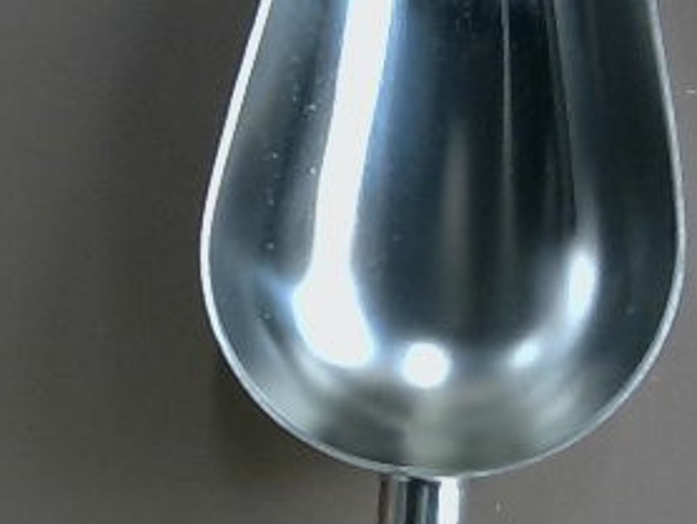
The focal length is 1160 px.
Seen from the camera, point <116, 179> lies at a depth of 28.3cm.
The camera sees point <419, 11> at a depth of 25.6cm.
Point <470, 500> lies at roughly 26.9cm from the camera.
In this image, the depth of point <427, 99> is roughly 25.2cm.
